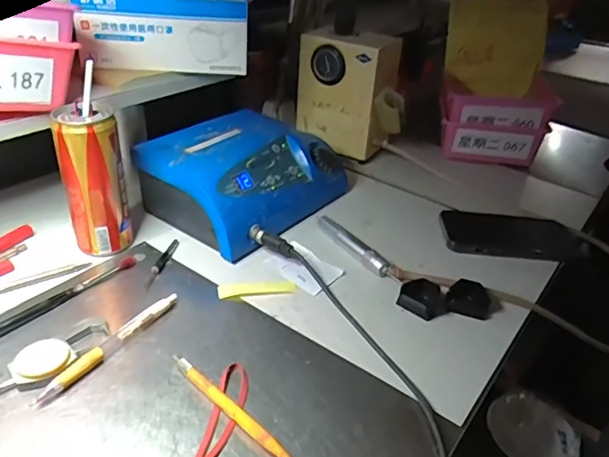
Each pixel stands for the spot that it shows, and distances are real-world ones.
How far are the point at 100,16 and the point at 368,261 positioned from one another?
389mm

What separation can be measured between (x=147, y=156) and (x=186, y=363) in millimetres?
259

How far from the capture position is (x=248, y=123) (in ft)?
2.06

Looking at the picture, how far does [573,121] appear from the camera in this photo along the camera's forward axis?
3.138 ft

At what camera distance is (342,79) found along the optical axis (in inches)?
27.95

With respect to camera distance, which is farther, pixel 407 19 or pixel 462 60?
pixel 407 19

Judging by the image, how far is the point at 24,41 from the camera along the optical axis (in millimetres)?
425

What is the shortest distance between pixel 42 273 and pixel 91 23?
273mm

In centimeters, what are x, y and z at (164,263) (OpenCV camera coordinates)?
(-14.1, 3.5, 50.8)

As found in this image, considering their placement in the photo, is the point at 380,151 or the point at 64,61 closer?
the point at 64,61

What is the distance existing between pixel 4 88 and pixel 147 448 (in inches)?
12.47

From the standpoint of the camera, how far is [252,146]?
0.59 meters

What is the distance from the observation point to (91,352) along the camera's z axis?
15.35 inches

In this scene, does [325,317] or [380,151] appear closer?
[325,317]

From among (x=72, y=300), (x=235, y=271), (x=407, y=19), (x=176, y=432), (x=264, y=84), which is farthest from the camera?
(x=407, y=19)

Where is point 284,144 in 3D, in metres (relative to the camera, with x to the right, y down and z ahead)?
(-0.025, -0.102, 0.615)

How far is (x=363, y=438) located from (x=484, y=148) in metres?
0.56

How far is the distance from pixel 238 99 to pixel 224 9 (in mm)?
326

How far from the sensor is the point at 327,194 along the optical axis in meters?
0.63

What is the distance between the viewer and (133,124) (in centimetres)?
63.0

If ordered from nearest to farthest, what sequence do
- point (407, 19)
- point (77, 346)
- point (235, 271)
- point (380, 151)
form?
point (77, 346)
point (235, 271)
point (380, 151)
point (407, 19)

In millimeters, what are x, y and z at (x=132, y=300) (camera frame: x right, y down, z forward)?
(-158, 66, 463)

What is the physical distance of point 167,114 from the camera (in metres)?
0.91
